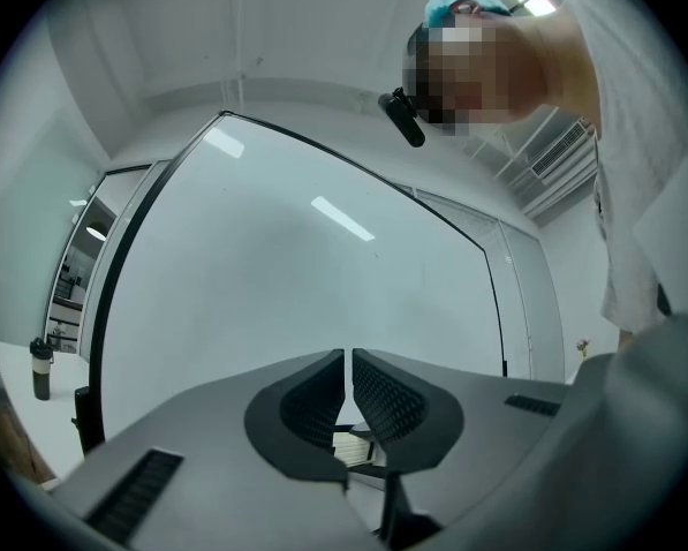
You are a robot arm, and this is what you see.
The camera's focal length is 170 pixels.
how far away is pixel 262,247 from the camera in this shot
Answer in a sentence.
I'd estimate 24.1 cm.
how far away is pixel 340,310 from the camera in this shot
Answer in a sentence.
I'd estimate 27.6 cm.
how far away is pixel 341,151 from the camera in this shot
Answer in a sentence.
I'd estimate 121.4 cm.
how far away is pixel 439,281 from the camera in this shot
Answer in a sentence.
I'd estimate 44.6 cm.
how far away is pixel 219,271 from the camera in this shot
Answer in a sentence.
I'd estimate 20.2 cm.
